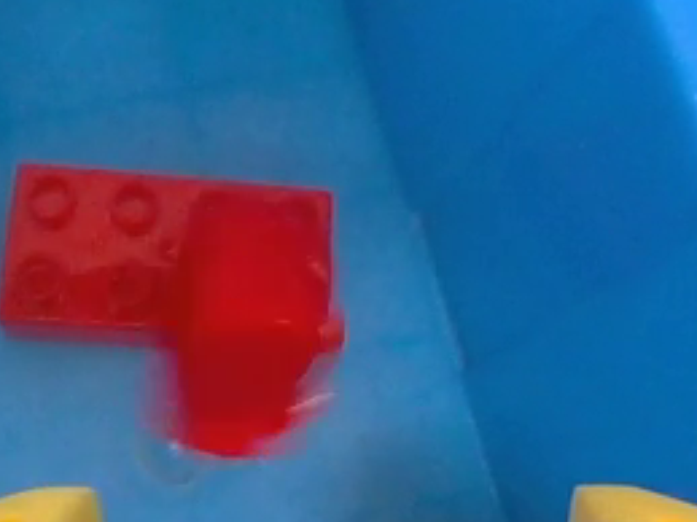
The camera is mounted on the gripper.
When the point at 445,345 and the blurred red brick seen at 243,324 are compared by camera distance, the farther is the point at 445,345.
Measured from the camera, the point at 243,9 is 243 mm away.
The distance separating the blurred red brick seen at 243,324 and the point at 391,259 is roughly 55 mm.
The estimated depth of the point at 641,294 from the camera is 155 mm.
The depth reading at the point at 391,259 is 234 mm.
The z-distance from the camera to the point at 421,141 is 224 mm.
